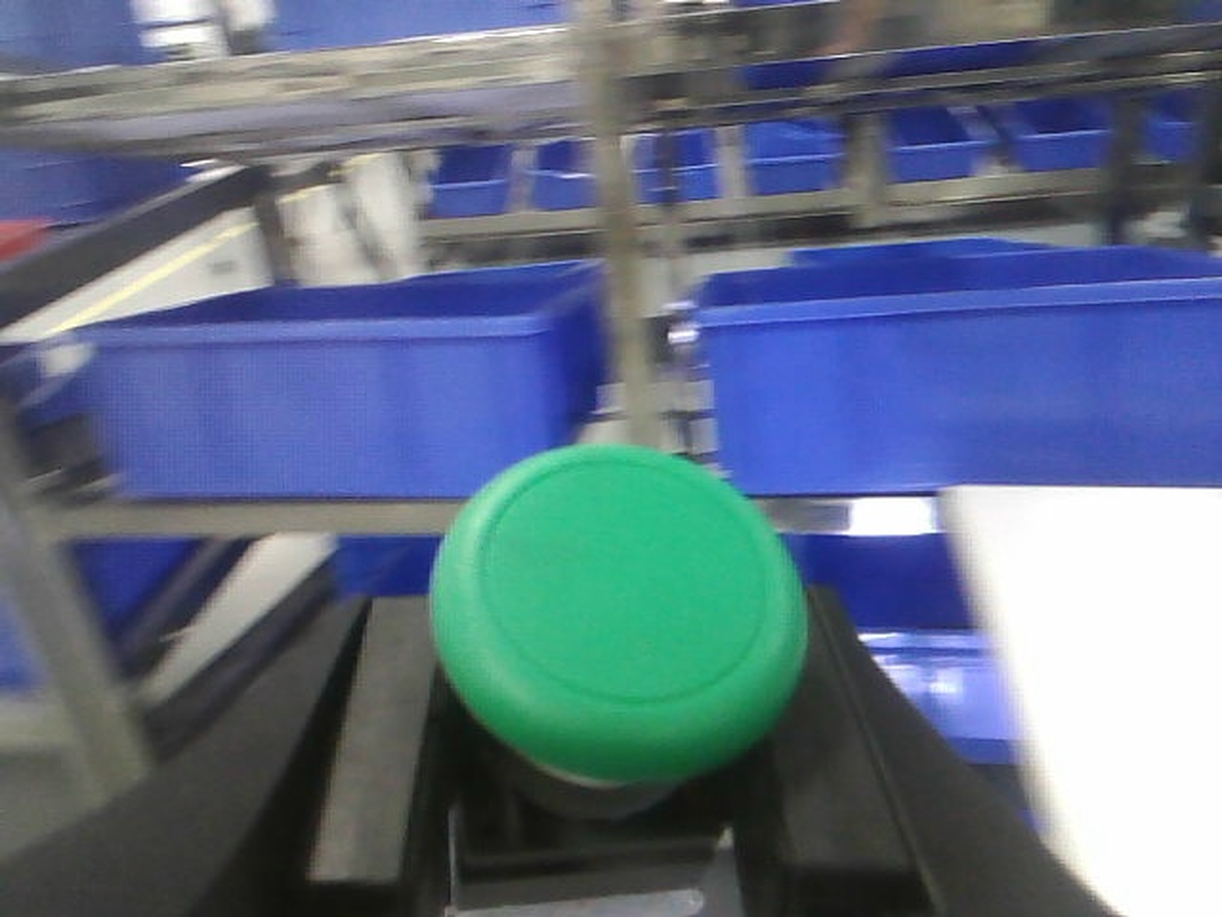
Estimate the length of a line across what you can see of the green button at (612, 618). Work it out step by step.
Actual size ≈ 3.4 cm
Opposite edges: (471, 713), (764, 518)
Size in pixels = √((764 - 471)² + (713 - 518)²) = 352 px
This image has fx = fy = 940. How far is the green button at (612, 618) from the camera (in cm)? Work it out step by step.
Depth = focal length · actual size / size in pixels = 940 · 3.4 / 352 = 9.1 cm
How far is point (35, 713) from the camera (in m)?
1.141
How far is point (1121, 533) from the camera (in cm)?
64.1
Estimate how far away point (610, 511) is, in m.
0.094
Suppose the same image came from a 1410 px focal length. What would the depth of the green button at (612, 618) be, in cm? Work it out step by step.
Depth = focal length · actual size / size in pixels = 1410 · 3.4 / 352 = 13.6 cm
